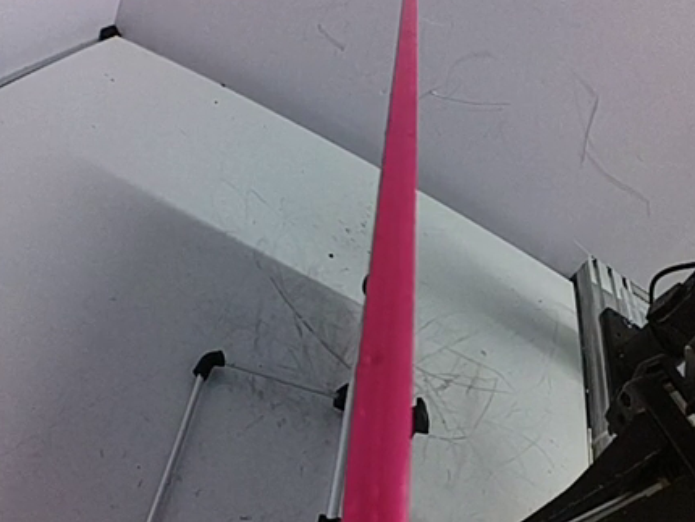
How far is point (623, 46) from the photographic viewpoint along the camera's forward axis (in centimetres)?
55.9

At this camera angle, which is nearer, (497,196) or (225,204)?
(225,204)

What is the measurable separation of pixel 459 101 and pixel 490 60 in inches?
2.52

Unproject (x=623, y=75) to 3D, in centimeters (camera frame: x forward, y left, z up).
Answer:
(57.6, -32.5, 22.7)

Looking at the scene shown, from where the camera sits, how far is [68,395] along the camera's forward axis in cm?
31.0

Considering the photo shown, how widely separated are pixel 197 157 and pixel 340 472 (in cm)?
34.7

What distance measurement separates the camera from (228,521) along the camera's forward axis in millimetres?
298

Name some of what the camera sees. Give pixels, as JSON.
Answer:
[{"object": "wire stand", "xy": [248, 464]}]

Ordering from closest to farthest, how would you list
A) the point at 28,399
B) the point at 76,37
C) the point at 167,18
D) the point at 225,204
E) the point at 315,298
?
the point at 28,399 → the point at 315,298 → the point at 225,204 → the point at 76,37 → the point at 167,18

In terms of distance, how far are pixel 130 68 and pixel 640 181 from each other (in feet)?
2.162

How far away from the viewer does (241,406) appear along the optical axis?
361 millimetres

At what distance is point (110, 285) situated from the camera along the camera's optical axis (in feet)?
1.265

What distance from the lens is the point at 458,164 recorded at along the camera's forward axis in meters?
0.688

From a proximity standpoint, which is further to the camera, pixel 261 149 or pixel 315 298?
pixel 261 149

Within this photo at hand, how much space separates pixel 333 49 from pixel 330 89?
5.3cm

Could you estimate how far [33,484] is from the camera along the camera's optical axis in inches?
10.23

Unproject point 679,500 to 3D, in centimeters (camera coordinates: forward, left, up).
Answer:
(17.4, -13.0, -9.3)

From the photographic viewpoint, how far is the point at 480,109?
646 mm
